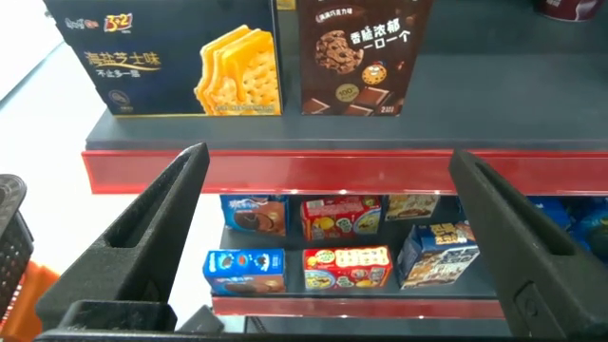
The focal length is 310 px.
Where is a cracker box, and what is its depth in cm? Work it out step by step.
Location: (180, 57)
Opposite edges: (79, 58), (279, 58)
Size in pixels = 279 - 79 = 200 px
Physical size: about 16.9 cm
Distance from the camera = focal length * physical size / size in pixels = 310 * 16.9 / 200 = 26.2 cm
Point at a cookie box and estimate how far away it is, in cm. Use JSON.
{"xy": [356, 52], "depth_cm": 25.0}
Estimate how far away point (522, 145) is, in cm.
26.9
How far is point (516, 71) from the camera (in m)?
0.333
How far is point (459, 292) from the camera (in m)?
0.574
